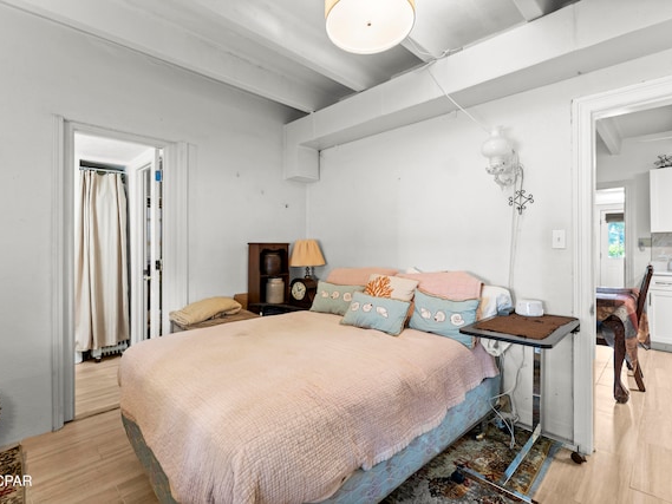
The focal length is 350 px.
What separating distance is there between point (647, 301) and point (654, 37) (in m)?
3.65

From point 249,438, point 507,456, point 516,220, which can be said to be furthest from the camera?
point 516,220

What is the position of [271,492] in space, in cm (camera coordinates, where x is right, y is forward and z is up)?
(-19, 104, -71)

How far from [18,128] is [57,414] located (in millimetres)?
1883

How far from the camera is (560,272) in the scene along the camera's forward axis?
2255mm

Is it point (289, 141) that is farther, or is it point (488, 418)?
point (289, 141)

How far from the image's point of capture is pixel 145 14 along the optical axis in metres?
2.20

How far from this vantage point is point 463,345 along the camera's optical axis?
2.10m

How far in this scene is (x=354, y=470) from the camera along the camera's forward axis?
132 cm

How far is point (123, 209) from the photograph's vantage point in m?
3.98

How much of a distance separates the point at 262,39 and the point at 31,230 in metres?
1.91

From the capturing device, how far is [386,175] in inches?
126

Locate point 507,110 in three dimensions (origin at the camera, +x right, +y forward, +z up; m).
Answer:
(1.19, 2.48, 0.98)

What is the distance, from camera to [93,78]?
2.44 metres

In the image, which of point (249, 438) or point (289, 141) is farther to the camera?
point (289, 141)

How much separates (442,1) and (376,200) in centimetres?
156

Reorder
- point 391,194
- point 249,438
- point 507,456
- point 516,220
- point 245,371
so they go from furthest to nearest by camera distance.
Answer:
point 391,194 > point 516,220 > point 507,456 > point 245,371 > point 249,438

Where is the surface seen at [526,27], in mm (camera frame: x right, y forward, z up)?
(1100, 2075, 1302)

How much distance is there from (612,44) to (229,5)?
2.04m

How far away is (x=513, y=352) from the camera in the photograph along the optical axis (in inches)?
95.7

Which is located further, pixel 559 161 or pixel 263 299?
pixel 263 299

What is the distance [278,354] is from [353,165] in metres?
2.23

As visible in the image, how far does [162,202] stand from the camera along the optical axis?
2.95m
